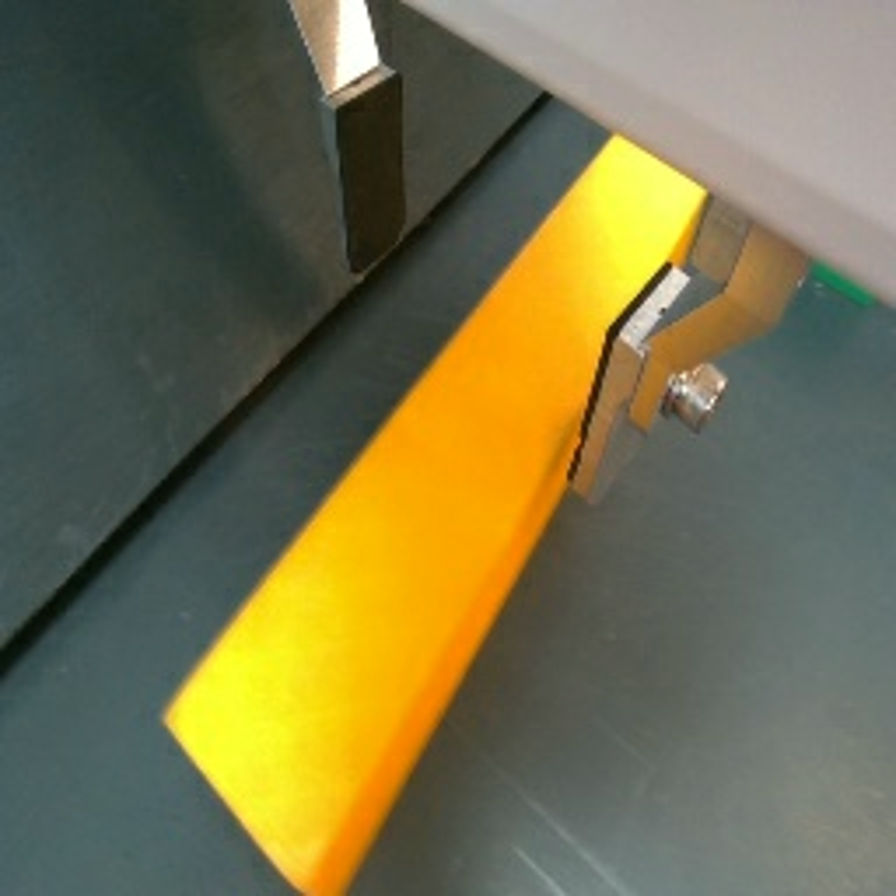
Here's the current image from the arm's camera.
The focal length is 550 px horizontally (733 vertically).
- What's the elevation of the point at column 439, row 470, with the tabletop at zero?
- The point at column 439, row 470 is 3.6 cm above the tabletop.
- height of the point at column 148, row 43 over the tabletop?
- Measured up from the tabletop, the point at column 148, row 43 is at 6.7 cm.
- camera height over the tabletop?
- The camera is 14.3 cm above the tabletop.
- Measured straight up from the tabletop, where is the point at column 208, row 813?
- Relative to the tabletop, the height of the point at column 208, row 813 is 0.0 cm.
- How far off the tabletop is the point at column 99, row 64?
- Measured up from the tabletop, the point at column 99, row 64 is at 6.8 cm.
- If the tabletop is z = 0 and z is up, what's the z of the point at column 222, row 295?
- Relative to the tabletop, the height of the point at column 222, row 295 is 2.6 cm.
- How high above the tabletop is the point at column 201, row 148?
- The point at column 201, row 148 is 4.9 cm above the tabletop.
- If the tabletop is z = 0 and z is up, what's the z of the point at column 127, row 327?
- The point at column 127, row 327 is 3.3 cm above the tabletop.
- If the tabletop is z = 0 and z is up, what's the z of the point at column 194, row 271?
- Measured up from the tabletop, the point at column 194, row 271 is at 3.3 cm.
